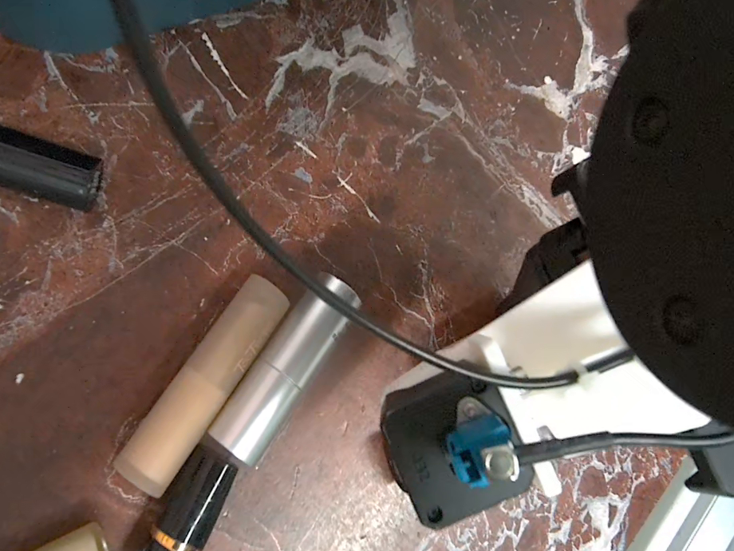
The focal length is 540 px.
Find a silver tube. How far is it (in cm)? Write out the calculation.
Position in the image: (257, 410)
Opposite edges: (226, 455), (329, 307)
Apparent span = √((329 - 226)² + (455 - 307)²) = 180 px
True span ≈ 6.5 cm
Distance from the camera = focal length × true span / apparent span = 540 × 6.5 / 180 = 19.5 cm
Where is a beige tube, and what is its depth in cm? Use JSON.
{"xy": [183, 414], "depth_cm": 19.4}
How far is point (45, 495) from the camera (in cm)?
19.3
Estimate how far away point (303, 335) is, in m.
0.21
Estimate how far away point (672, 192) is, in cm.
7.4
